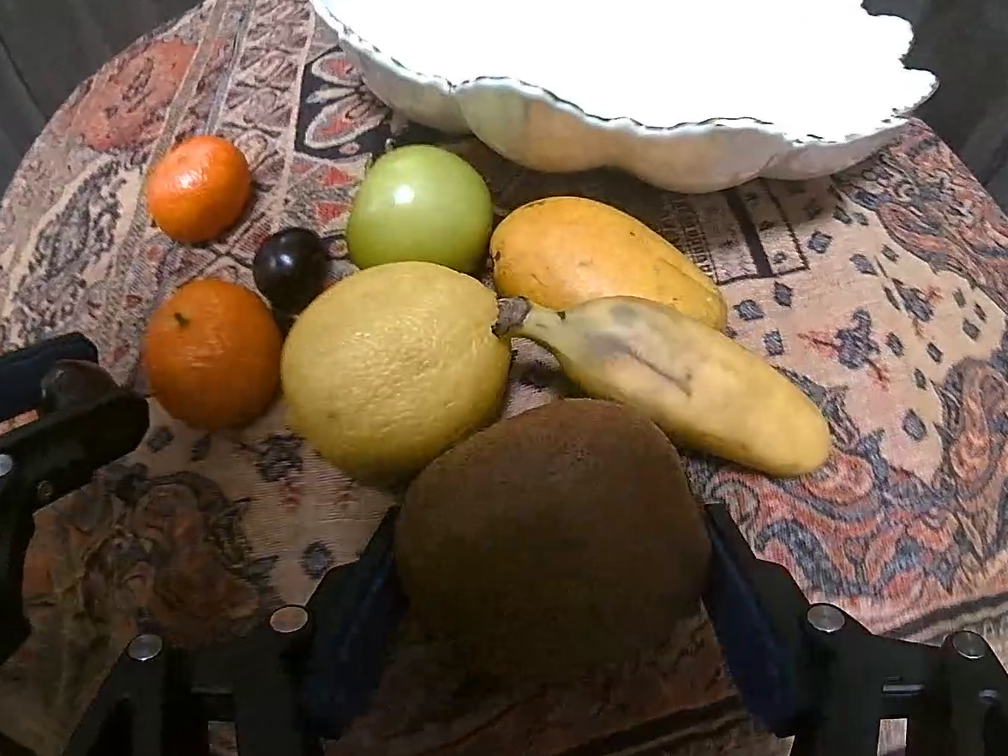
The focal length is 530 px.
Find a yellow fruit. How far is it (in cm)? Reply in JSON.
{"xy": [559, 254], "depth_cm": 14.6}
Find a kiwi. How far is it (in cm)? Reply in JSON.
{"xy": [555, 543], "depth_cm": 8.1}
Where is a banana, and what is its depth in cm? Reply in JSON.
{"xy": [717, 397], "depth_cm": 12.3}
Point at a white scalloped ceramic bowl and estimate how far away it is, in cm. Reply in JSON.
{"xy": [583, 29], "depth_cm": 24.7}
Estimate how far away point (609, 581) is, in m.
0.08
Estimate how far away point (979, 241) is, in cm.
20.3
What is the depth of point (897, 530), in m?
0.14
